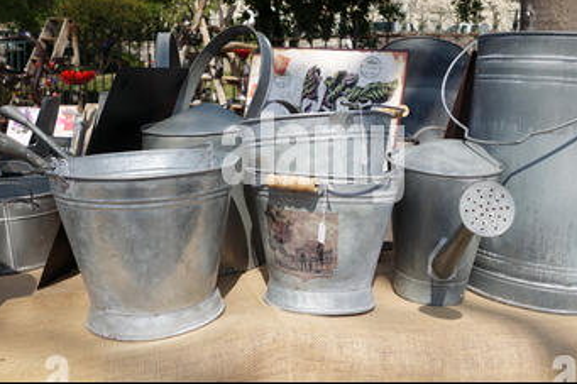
> So how far away from us is the watering can spout at (476, 222) in this picture, in mm? A rough figure will do. Return JSON.
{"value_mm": 904}
> Give an estimate of the distance between the watering can spout at (476, 222) and the bucket wire handle at (562, 124). Measure in mm. A rough figure will do. Return JSON.
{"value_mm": 229}
> Need depth of the bucket wire handle at (562, 124) from the camera. Measure in mm. A rough figure will do. Return JSON.
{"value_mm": 1002}
> Give me the range from the camera to pixel (530, 156). Measure in mm. A rough figure will do. Return JSON.
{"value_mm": 1048}
> At what distance from the camera does pixel (307, 298) appear, in mm? A rough figure will do. Return JSON.
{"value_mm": 1012}
